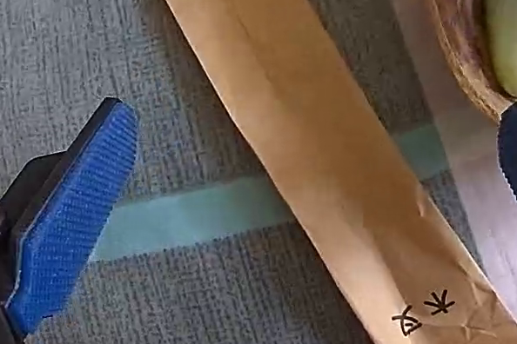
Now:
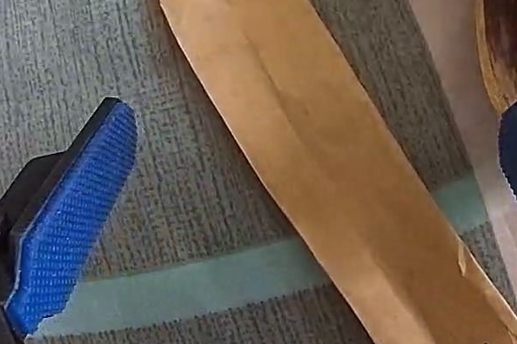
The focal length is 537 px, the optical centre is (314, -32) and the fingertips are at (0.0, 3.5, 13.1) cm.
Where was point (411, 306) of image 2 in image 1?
[373, 249]
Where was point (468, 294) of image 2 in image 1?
[428, 239]
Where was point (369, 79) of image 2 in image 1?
[336, 30]
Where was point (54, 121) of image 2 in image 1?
[45, 64]
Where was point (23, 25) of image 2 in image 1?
out of view
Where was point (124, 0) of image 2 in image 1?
out of view
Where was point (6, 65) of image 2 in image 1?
[5, 15]
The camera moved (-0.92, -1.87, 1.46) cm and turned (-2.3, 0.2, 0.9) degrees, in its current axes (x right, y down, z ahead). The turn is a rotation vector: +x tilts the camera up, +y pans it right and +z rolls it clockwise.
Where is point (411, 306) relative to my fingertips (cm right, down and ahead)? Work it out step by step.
Match in image 1: (373, 249)
Lens distortion: too large to triangulate
Depth ≈ 11.5 cm
Right of the camera ≈ 2.5 cm
Down from the camera ≈ 8.6 cm
From the fingertips = (right, down, depth) - fingertips = (2.5, 8.6, 11.5) - (0.0, 3.5, 13.1) = (2.5, 5.1, -1.6) cm
Would closing now pinch that exact spot? no
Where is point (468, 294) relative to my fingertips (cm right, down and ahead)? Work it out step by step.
Match in image 1: (428, 239)
Lens distortion: too large to triangulate
Depth ≈ 11.6 cm
Right of the camera ≈ 4.0 cm
Down from the camera ≈ 8.5 cm
From the fingertips = (right, down, depth) - fingertips = (4.0, 8.5, 11.6) - (0.0, 3.5, 13.1) = (4.0, 5.0, -1.5) cm
Would closing now pinch that exact spot? no
